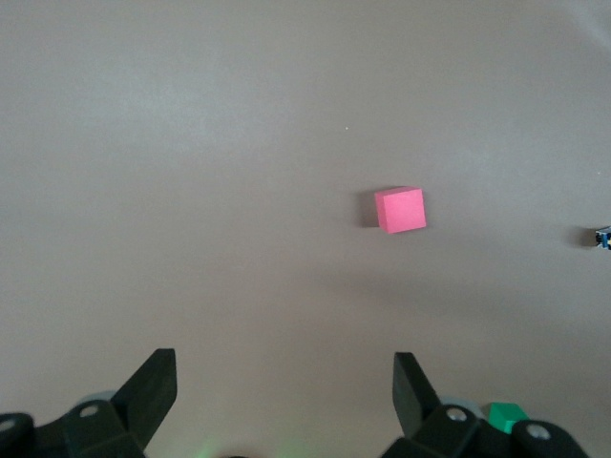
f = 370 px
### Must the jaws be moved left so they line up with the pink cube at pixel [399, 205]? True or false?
false

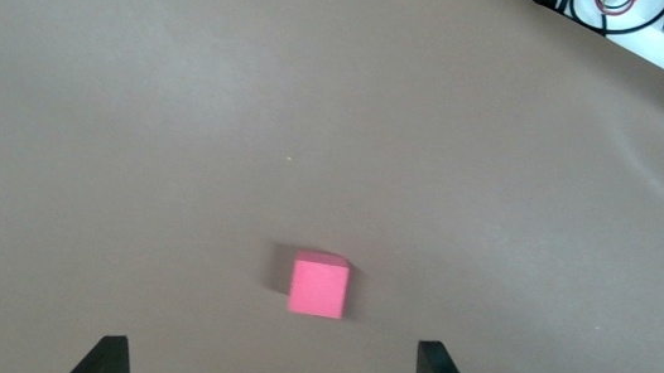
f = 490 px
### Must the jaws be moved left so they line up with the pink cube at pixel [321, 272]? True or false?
false

